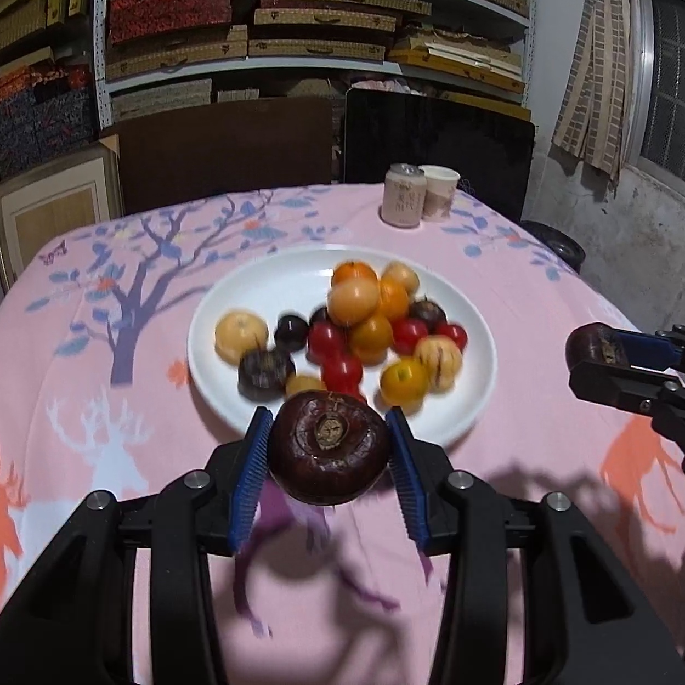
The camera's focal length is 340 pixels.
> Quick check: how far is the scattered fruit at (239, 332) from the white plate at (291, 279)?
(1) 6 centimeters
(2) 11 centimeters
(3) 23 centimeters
2
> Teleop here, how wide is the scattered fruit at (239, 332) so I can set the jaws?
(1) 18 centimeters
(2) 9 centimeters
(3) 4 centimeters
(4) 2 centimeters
3
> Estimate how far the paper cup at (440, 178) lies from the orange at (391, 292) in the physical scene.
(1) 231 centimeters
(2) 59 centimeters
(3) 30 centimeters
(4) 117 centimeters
3
